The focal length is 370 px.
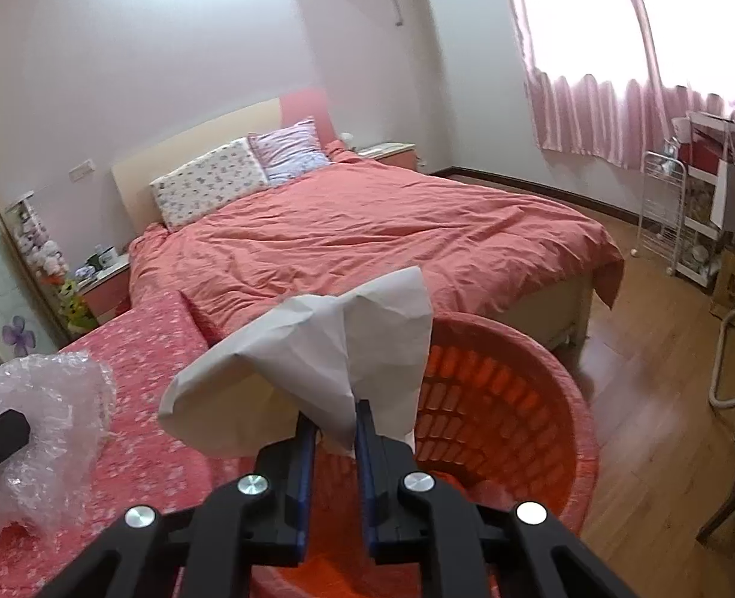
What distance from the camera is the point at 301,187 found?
6.416 feet

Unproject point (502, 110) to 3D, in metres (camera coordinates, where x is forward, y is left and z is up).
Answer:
(2.401, -1.046, 1.434)

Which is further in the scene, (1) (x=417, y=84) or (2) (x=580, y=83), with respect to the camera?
(1) (x=417, y=84)

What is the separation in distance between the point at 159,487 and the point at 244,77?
2.60 metres

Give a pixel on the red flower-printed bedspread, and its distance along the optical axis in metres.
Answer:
(145,472), 0.237 metres

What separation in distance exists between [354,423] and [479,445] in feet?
1.13

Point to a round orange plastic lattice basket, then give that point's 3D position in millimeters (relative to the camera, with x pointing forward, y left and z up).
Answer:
[534, 412], at (286, -147, -95)

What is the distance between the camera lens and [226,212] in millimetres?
1950

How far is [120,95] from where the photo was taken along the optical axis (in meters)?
1.72

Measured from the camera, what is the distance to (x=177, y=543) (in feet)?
0.18

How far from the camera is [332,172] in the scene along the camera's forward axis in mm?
2057

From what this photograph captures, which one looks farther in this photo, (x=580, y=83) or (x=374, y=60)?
(x=374, y=60)

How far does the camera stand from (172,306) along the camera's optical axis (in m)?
0.49

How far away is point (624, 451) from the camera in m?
0.83

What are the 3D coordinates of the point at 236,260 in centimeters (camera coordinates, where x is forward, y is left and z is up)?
(128.6, 47.5, 14.7)

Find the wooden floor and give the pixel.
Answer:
(654,472)

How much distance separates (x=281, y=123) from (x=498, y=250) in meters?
1.95

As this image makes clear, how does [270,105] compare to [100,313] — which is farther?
[270,105]

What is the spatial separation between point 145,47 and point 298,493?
108.23 inches

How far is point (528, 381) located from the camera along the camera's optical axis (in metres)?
0.29
